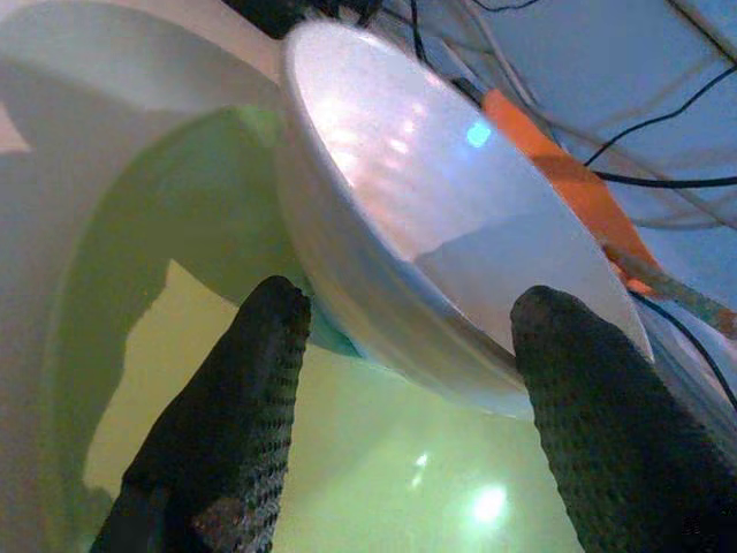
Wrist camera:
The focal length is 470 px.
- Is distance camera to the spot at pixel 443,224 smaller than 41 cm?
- Yep.
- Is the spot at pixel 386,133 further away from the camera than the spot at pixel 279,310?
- Yep.
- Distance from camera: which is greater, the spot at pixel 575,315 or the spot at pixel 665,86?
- The spot at pixel 665,86.
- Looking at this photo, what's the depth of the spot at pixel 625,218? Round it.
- 40 cm.
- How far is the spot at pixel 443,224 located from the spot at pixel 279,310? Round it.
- 13 cm.
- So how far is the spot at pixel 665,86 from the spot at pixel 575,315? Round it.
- 47 cm.
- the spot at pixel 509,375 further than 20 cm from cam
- Nope.
